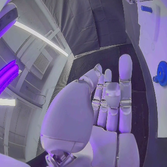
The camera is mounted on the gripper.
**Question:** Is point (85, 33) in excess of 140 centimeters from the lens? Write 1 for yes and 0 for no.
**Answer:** 0

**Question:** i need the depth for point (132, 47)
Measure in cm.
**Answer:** Approximately 82.1 centimeters.

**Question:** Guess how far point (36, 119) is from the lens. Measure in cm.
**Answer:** Approximately 133.3 centimeters.

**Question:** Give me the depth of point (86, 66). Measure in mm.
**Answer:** Approximately 1134 millimeters.

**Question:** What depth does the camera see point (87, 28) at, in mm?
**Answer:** Approximately 952 millimeters.

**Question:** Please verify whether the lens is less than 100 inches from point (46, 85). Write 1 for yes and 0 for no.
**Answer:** 1

